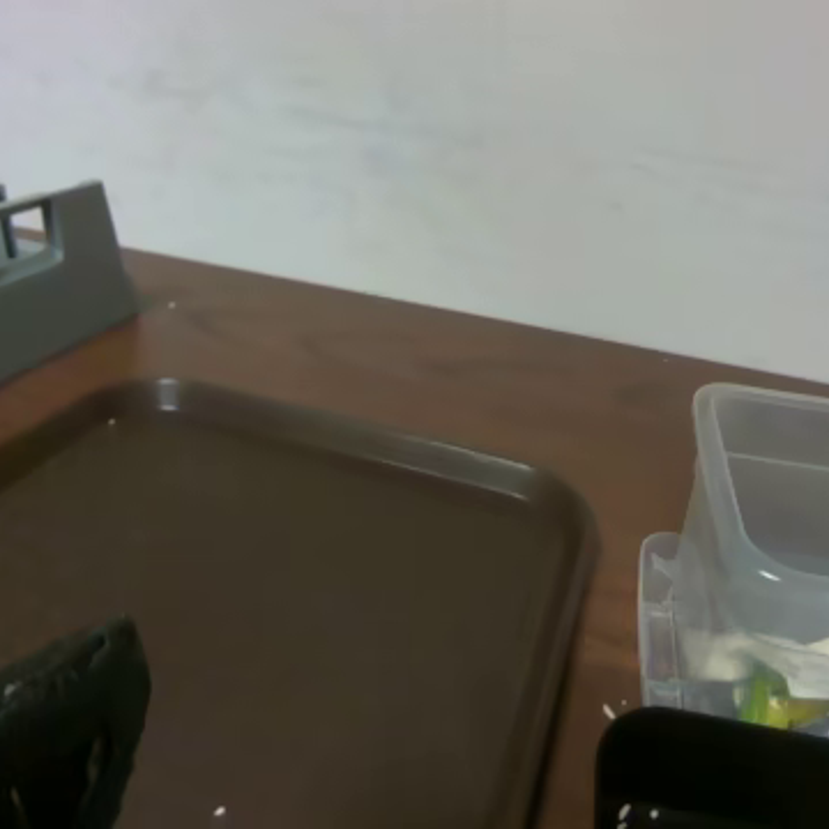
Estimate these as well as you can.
> For the next grasp on the black tray at [339, 563], shift left or shift right? Reply in plain English.
I'm going with left.
> Along the gripper's pointing direction, how far is the fingertip plane from the black tray at [339, 563]? Reply in plain English.
I'd say 21.8 centimeters.
